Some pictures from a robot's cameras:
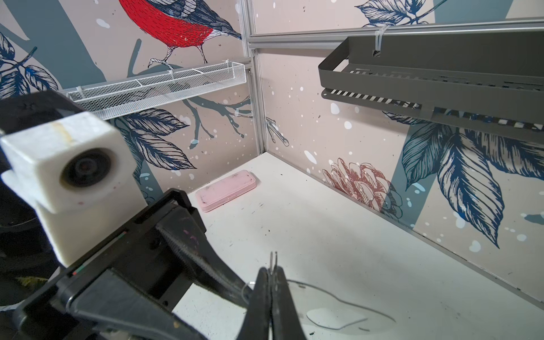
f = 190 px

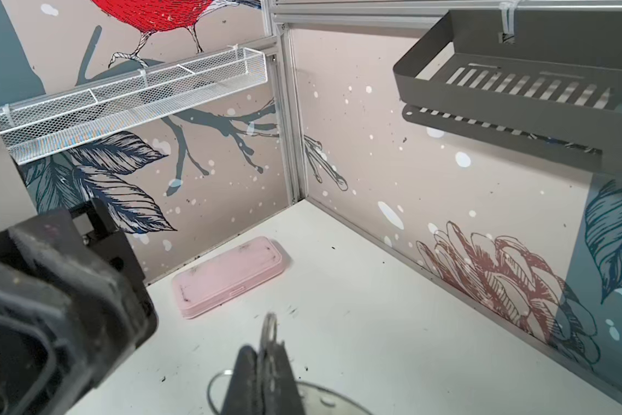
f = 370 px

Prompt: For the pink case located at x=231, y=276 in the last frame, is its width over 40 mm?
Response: yes

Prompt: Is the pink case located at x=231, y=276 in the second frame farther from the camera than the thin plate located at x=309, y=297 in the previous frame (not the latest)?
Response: yes

